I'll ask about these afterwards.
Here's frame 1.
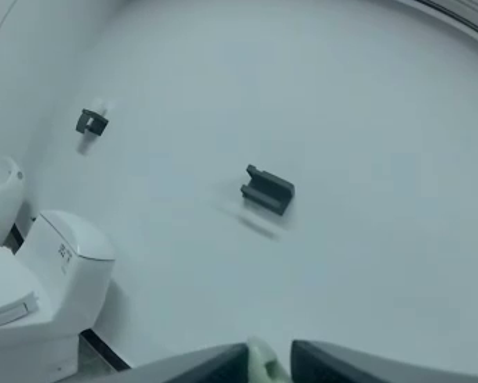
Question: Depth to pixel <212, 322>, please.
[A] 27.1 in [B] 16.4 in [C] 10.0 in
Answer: A

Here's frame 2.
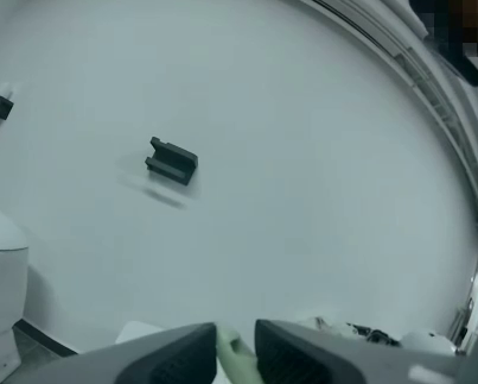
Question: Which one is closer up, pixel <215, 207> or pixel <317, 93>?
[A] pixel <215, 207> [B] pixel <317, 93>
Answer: A

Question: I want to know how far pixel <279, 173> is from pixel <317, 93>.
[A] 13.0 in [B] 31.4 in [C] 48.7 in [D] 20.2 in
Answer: D

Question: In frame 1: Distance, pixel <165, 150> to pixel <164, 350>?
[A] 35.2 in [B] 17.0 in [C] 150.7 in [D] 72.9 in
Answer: A

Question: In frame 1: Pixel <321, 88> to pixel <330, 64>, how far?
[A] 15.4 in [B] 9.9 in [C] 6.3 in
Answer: C

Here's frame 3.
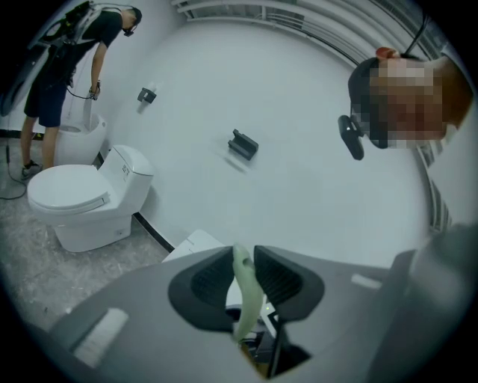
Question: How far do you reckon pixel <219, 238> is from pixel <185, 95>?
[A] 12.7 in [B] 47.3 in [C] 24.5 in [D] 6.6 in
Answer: B

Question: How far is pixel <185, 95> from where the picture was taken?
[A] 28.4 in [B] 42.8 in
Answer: A

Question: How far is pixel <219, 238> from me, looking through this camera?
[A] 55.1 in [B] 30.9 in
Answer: B

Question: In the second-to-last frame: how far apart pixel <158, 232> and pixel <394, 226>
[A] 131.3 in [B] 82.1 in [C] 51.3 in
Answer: C

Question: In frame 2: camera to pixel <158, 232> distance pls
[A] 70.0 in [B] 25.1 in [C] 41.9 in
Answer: B

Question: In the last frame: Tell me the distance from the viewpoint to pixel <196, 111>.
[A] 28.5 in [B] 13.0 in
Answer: A

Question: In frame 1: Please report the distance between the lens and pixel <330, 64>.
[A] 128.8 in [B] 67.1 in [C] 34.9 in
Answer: C

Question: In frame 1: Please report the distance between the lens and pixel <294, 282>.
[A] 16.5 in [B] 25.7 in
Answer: B

